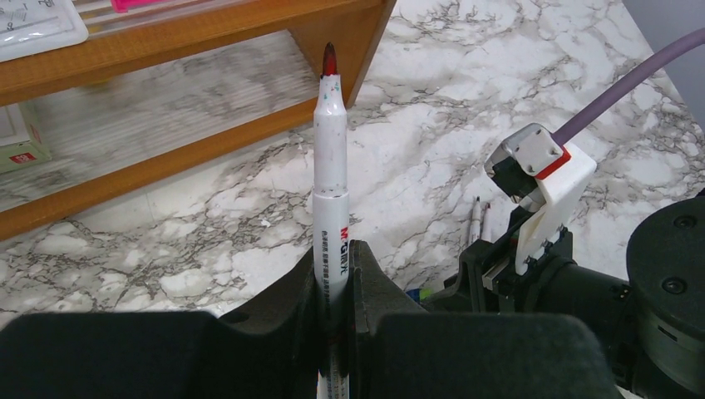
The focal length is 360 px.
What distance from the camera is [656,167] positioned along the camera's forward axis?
482 millimetres

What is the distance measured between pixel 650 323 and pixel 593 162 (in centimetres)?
9.4

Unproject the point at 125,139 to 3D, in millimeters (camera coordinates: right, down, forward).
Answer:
(-210, -59, 327)

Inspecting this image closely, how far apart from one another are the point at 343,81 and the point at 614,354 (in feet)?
0.962

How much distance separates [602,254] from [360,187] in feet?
0.974

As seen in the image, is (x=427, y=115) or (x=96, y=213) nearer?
(x=96, y=213)

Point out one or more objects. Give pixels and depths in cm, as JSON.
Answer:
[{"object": "white pen", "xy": [330, 166], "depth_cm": 9.0}]

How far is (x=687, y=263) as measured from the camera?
4.91 inches

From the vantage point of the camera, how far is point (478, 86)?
450 millimetres

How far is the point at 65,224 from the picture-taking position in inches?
11.63

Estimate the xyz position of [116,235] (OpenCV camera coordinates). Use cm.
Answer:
(-20.2, 2.7, 30.2)

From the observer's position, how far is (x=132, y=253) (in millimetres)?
301

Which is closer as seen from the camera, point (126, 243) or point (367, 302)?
point (367, 302)

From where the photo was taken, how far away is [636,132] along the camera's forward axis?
0.494 m

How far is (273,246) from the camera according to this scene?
0.331m

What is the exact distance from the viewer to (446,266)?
0.365 metres

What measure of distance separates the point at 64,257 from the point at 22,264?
1.08 inches

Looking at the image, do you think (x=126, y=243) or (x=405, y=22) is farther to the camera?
(x=405, y=22)
